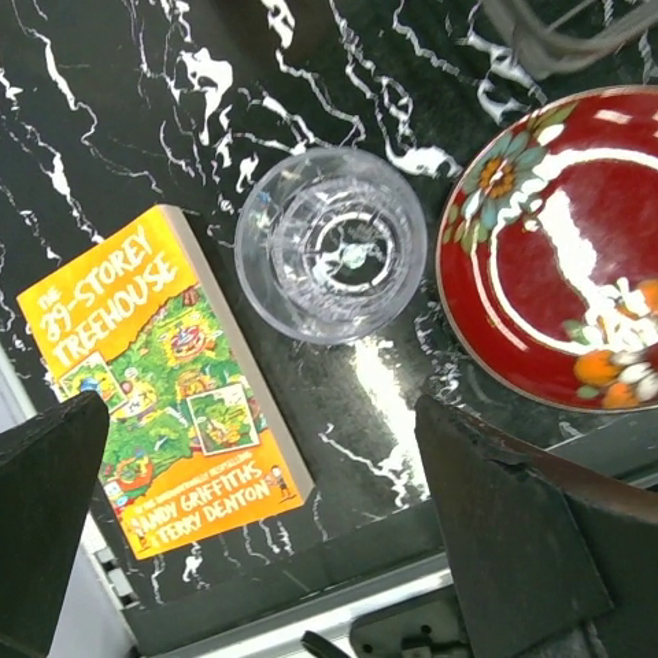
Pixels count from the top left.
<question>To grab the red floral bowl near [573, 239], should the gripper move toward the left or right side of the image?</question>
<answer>right</answer>
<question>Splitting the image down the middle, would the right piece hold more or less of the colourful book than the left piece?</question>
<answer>less</answer>
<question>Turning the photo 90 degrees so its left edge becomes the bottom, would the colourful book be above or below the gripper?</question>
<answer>below</answer>
